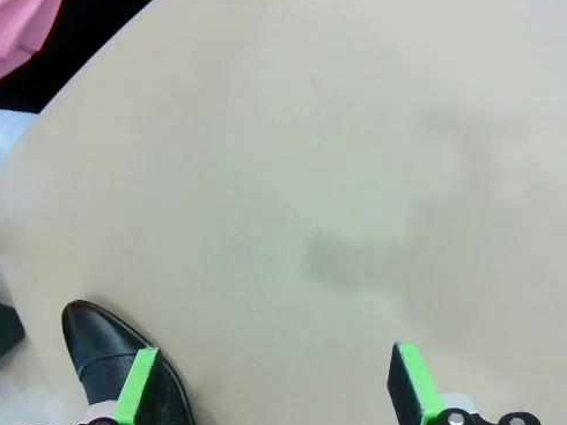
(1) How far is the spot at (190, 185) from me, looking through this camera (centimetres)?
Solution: roughly 35.7 cm
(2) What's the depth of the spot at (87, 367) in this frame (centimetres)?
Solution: roughly 34.3 cm
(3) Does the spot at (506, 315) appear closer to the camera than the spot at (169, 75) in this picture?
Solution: yes
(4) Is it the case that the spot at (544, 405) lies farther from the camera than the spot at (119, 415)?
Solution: yes
